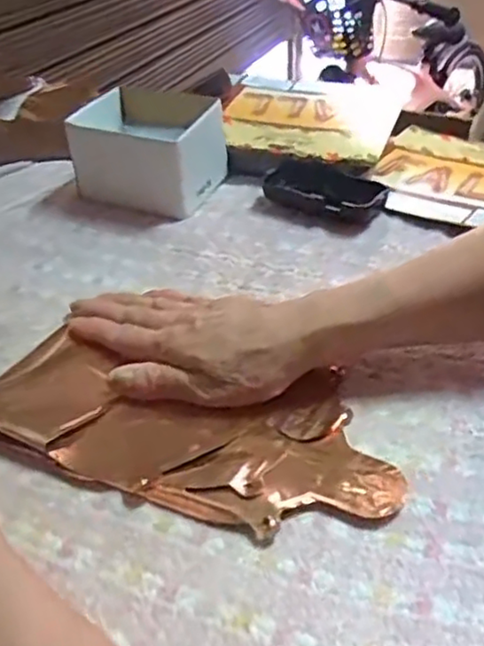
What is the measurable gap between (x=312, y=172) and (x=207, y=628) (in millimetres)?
393

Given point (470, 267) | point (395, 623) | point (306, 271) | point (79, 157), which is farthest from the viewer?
point (79, 157)

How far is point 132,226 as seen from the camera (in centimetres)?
57.4

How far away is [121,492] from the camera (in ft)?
1.187

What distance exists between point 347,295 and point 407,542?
5.57 inches

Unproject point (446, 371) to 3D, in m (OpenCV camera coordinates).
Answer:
(0.131, 0.031, 0.420)

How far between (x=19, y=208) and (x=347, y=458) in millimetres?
391

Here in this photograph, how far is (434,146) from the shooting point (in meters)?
0.644

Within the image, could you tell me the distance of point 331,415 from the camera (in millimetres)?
393

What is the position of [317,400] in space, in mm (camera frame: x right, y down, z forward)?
(47, 47, 408)

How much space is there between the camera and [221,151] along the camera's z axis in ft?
1.986

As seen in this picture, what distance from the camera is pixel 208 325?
412 mm

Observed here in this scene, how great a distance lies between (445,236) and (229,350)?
0.235m

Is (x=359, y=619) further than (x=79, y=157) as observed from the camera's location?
No

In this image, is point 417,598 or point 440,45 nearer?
point 417,598

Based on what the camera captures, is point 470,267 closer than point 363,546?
No

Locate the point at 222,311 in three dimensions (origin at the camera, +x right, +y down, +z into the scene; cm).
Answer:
(-1.2, -0.8, 42.3)

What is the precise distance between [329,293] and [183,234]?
19.3 centimetres

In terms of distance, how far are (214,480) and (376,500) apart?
0.282 ft

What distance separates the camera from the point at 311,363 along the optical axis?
39.4cm

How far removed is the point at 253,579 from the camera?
32.4 cm

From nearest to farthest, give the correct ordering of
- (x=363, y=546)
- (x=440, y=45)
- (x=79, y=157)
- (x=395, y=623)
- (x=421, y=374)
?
(x=395, y=623) < (x=363, y=546) < (x=421, y=374) < (x=79, y=157) < (x=440, y=45)

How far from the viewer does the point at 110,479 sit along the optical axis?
1.197ft
